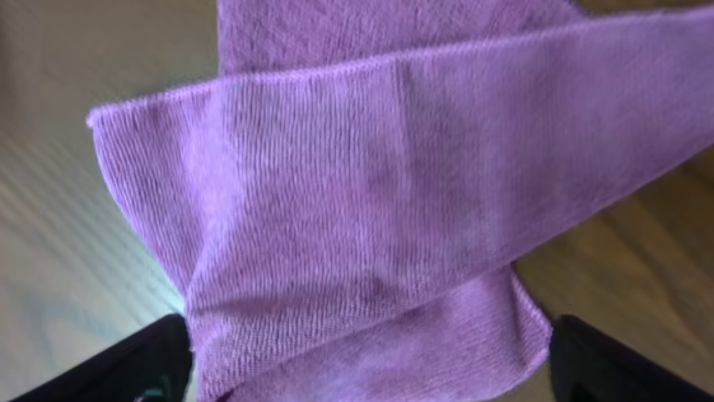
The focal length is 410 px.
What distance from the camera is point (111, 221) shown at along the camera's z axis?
216 millimetres

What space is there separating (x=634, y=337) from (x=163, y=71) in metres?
0.24

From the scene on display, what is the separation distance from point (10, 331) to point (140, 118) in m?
0.16

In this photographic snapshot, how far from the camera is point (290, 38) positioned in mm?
180

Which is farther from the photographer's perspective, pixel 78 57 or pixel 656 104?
pixel 78 57

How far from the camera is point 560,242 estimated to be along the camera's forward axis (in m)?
0.17

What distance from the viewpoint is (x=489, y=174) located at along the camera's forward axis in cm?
17.1

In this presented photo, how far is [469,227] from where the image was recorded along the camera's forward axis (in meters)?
0.18

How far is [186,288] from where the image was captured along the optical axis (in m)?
0.20

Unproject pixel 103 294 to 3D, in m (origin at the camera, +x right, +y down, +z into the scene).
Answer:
(-0.137, 0.051, 0.225)

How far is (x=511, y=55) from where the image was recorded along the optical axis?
0.16 m

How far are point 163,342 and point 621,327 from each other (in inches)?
6.99

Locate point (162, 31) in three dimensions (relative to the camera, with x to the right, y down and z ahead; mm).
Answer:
(-91, -80, 193)

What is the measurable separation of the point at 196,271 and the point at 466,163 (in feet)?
0.44

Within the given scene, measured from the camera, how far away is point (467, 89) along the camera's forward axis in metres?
0.17

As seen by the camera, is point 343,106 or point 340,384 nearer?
point 343,106

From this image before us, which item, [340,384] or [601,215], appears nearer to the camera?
[601,215]

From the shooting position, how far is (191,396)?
22.3 centimetres

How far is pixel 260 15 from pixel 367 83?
5.8cm

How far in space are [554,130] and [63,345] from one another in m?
0.28

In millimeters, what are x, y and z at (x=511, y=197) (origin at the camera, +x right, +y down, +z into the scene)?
(64, -1, 170)
